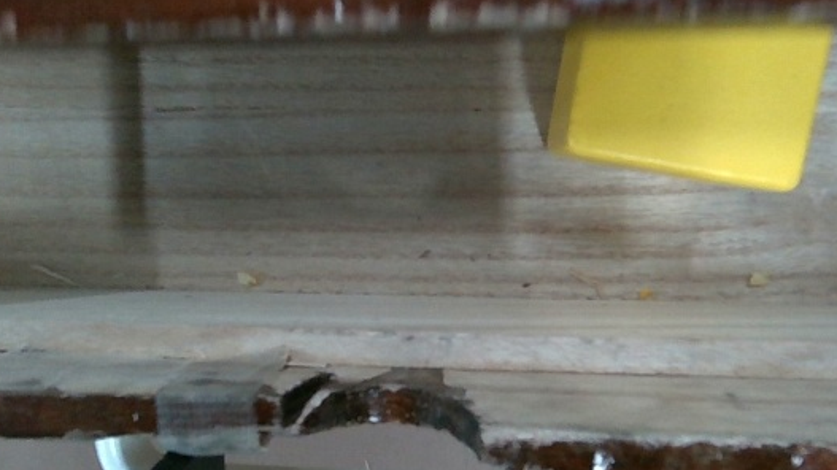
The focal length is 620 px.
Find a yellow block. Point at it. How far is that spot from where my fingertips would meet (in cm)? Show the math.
Where the fingertips would meet: pixel (403, 458), depth ≈ 16.4 cm
Yellow block: pixel (713, 104), depth ≈ 14.9 cm
Forward = object depth - fingertip depth = 14.9 - 16.4 = -1.5 cm
Right of the fingertips ≈ 7.6 cm
Down from the fingertips ≈ -9.2 cm
Total distance = sqrt(forward^2 + right^2 + down^2) = sqrt((-1.5)^2 + 7.6^2 + (-9.2)^2) = 12.0 cm
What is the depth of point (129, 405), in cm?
10.2
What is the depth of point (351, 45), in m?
0.175
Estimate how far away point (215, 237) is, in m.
0.185
